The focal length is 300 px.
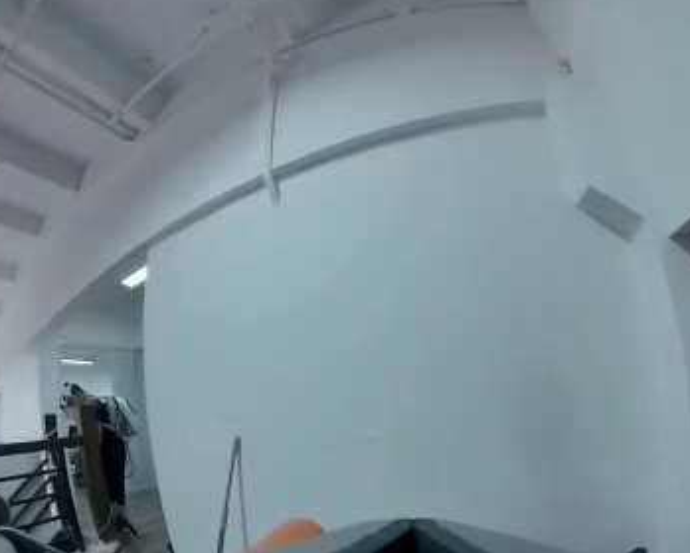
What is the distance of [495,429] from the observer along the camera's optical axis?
77.0 centimetres

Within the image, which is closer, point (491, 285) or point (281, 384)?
point (491, 285)

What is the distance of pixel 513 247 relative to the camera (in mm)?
948

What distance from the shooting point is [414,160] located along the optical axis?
4.023ft

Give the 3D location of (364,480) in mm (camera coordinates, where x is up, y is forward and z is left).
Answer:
(-709, 890, -40)

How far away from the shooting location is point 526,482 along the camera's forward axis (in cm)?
66.3

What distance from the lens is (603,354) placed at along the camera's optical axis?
70.2cm

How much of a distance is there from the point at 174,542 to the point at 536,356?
80.02 inches

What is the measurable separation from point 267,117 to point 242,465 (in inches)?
65.87

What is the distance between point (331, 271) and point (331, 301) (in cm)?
12.0

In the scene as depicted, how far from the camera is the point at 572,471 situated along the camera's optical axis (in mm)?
614

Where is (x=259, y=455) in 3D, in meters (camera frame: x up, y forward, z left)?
(-0.705, 1.101, 0.387)

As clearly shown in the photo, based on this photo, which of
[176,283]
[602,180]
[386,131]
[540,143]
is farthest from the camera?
[176,283]

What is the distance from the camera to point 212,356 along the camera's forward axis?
4.437ft

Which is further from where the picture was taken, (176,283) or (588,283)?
(176,283)

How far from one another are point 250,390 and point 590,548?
56.97 inches

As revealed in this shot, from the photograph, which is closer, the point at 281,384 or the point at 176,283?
the point at 281,384

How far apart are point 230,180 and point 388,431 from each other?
1398 mm

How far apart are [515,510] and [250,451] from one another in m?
1.070

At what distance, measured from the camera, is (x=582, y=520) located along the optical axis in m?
0.533

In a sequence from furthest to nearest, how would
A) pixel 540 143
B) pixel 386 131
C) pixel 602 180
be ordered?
pixel 386 131, pixel 540 143, pixel 602 180

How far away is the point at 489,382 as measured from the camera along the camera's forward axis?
0.831 m

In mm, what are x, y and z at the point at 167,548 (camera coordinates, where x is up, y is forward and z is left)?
(-1574, 1345, 1279)
